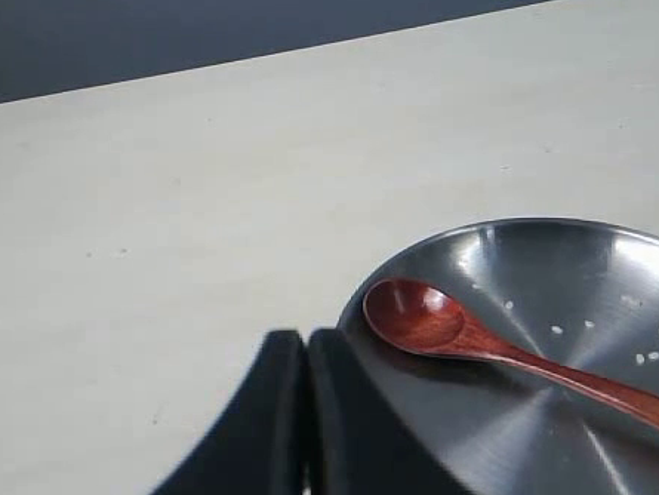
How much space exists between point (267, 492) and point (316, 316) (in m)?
0.315

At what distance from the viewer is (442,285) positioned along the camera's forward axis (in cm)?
38.2

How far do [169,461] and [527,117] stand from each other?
0.347 metres

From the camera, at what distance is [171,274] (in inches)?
16.83

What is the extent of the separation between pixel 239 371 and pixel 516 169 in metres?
0.229

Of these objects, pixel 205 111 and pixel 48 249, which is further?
pixel 205 111

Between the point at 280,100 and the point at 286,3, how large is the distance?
0.275 m

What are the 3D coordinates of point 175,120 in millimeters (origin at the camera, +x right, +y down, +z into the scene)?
(-125, -103, 583)

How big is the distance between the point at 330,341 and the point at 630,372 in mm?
266

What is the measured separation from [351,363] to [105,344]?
0.310m

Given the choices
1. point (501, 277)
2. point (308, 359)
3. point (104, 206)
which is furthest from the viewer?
point (104, 206)

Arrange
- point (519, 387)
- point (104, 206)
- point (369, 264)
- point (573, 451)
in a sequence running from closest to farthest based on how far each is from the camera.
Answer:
point (573, 451) → point (519, 387) → point (369, 264) → point (104, 206)

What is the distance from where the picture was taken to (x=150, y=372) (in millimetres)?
368

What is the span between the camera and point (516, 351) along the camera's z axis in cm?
33.9

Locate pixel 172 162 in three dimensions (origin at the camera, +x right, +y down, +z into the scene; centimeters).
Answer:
(-11.6, -6.3, 53.1)

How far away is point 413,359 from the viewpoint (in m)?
0.353

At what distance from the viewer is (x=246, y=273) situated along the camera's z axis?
421 mm

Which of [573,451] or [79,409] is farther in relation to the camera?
[79,409]

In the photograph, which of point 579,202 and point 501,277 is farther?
point 579,202

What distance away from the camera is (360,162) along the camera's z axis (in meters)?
0.504

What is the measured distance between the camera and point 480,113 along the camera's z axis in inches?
21.28

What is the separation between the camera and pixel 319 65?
0.639 metres

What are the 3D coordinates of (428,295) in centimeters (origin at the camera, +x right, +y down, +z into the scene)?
(4.9, 2.4, 37.0)
